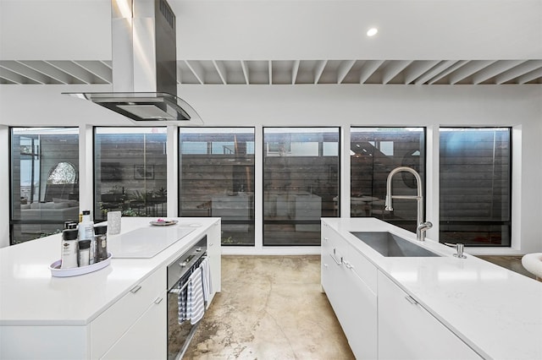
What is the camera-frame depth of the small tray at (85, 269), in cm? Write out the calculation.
Edges: (49, 270), (110, 262)
Physical size across the line of sight ≈ 28.9 cm
Size in pixels = √((110 - 49)² + (270 - 262)²) = 62 px
Focal length ≈ 230 px
Distance = focal length × physical size / size in pixels = 230 × 28.9 / 62 = 107.2 cm
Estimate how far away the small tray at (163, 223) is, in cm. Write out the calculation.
Edges: (150, 222), (177, 222)
Physical size across the line of sight ≈ 28.5 cm
Size in pixels = 177 - 150 = 27 px
Distance = focal length × physical size / size in pixels = 230 × 28.5 / 27 = 242.8 cm
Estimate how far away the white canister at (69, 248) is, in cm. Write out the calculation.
Edges: (69, 229), (69, 268)
Physical size across the line of sight ≈ 18.8 cm
Size in pixels = 268 - 229 = 39 px
Distance = focal length × physical size / size in pixels = 230 × 18.8 / 39 = 110.9 cm
